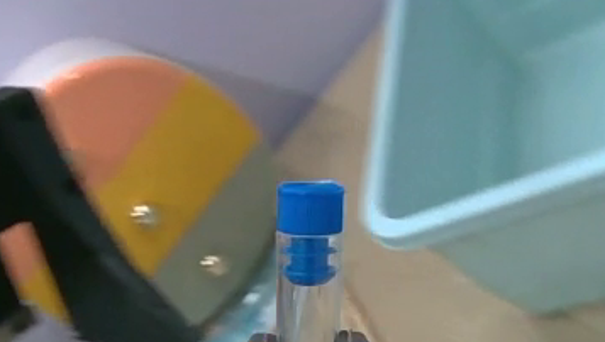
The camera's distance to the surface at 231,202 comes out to 24.7 inches.
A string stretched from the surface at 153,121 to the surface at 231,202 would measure 3.8 inches.
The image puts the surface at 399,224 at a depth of 14.6 inches.
